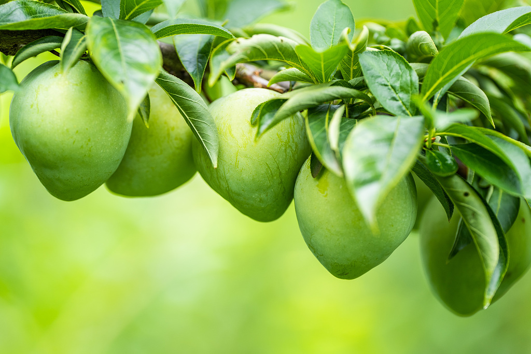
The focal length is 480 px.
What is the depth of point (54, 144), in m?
0.203
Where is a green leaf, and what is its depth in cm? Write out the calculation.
Position in the image: (308, 102)
Edges: (261, 117), (366, 94)
Size in the image = √((366 - 261)² + (117 - 94)²) = 107 px
True size ≈ 4.2 cm
Distance = focal length · true size / size in the image = 480 · 4.2 / 107 = 18.8 cm
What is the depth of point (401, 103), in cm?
18.6
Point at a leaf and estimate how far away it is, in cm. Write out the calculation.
Position in the image: (476, 225)
Edges: (456, 174), (492, 295)
Size in the image = √((492 - 456)² + (295 - 174)²) = 126 px
True size ≈ 5.5 cm
Distance = focal length · true size / size in the image = 480 · 5.5 / 126 = 21.0 cm
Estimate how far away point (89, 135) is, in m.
0.207
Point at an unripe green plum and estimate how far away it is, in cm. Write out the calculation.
Position in the image: (70, 127)
Edges: (52, 61), (88, 193)
Size in the image = √((88 - 52)² + (193 - 61)²) = 137 px
True size ≈ 5.9 cm
Distance = focal length · true size / size in the image = 480 · 5.9 / 137 = 20.7 cm
